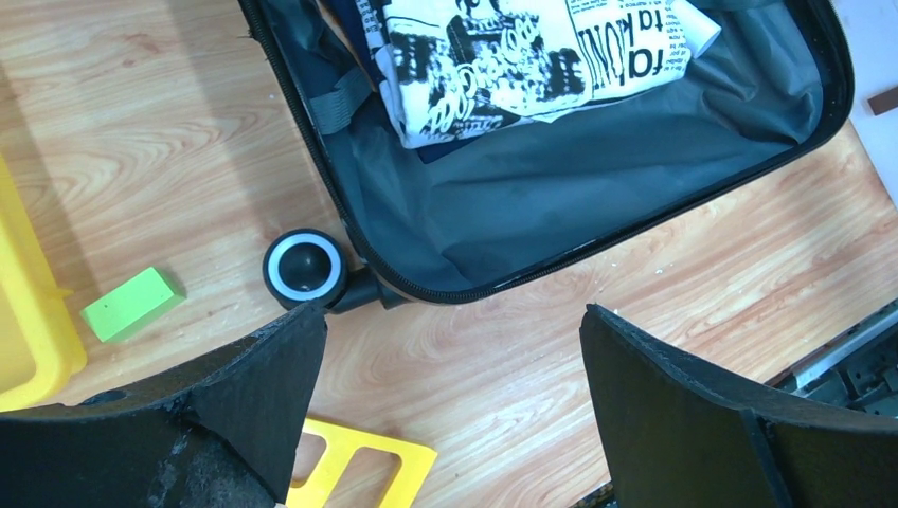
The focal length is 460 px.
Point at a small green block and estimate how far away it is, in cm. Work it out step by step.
Pixel: (144, 296)
Endpoints: (119, 286), (145, 325)
Size in pixels = √((145 − 119)² + (325 − 286)²) = 47 px
Physical size ≈ 3.0 cm
Distance = focal length × physical size / size in pixels = 460 × 3.0 / 47 = 29.4 cm
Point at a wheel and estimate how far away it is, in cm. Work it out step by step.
Pixel: (304, 265)
Endpoints: (264, 272), (345, 265)
Size in pixels = √((345 − 264)² + (272 − 265)²) = 81 px
Physical size ≈ 5.1 cm
Distance = focal length × physical size / size in pixels = 460 × 5.1 / 81 = 29.0 cm
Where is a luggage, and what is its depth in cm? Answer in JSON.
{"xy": [469, 222], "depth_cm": 35.0}
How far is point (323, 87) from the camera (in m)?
0.32
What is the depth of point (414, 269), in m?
0.28
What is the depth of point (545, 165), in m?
0.38
